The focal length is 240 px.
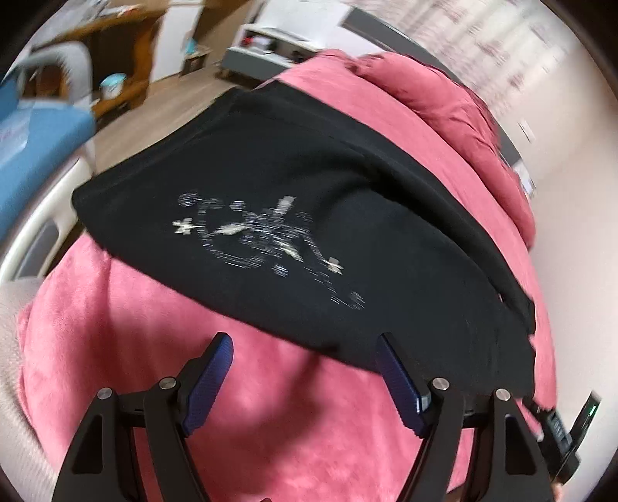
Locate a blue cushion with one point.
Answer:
(34, 146)

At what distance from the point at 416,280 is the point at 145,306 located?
0.807 ft

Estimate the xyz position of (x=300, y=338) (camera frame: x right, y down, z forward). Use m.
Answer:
(-0.003, 0.046, 0.157)

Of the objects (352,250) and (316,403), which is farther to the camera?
(352,250)

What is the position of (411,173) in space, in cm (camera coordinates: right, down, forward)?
(13.5, -12.1, 26.4)

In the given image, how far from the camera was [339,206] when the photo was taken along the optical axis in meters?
0.223

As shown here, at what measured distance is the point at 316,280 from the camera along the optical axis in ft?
0.584

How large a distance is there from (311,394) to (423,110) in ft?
3.849

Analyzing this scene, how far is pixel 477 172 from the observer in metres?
0.931

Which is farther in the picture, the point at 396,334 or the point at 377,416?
the point at 396,334

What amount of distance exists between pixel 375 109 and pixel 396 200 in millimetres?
423

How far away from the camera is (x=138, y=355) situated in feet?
0.363

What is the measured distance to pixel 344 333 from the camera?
170 mm

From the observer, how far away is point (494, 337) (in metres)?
0.286

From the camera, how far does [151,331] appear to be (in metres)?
0.121

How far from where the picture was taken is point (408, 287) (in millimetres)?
225

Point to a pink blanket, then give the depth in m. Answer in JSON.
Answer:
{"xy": [115, 309], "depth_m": 0.114}

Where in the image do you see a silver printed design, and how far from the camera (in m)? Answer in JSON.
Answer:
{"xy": [262, 239], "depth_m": 0.171}

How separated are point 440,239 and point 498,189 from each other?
116.9cm

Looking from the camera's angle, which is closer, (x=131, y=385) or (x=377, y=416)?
(x=131, y=385)
